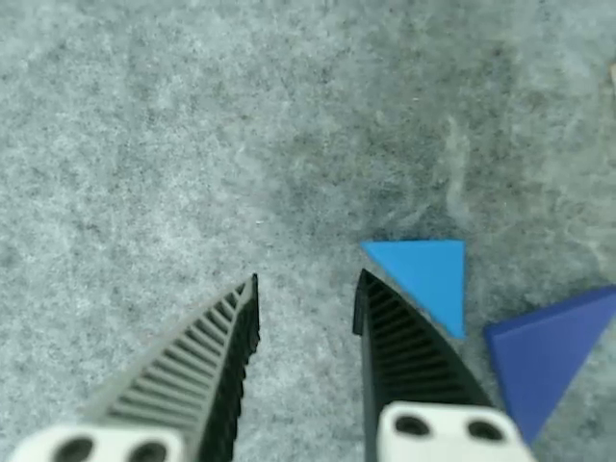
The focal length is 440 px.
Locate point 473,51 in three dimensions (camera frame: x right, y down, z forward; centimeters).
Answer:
(5.5, -5.5, 13.8)

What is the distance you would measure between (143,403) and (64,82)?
0.342 ft

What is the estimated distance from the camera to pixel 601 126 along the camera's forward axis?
0.142 m

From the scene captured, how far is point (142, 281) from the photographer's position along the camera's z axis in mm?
147

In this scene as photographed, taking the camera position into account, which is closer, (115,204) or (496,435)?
(496,435)

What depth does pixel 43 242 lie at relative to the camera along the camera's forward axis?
0.144 metres

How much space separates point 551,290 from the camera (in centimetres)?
15.1

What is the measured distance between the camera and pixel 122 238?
14.5 cm

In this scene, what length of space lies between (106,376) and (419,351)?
0.112 meters

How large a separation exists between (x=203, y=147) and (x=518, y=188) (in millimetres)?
104

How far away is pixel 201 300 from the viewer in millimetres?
149

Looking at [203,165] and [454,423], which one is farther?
[203,165]

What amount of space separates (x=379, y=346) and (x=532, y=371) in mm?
78

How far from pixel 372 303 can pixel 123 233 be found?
85 millimetres

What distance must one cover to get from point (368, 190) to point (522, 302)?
6.6 centimetres

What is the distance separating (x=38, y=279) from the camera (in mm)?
146

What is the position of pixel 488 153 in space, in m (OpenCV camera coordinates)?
(0.062, -0.024, 0.143)

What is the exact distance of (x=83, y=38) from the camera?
13.4cm

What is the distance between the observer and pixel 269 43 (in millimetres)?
136

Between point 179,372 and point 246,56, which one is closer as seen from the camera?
point 179,372

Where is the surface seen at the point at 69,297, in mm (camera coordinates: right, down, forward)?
(-77, 24, 147)
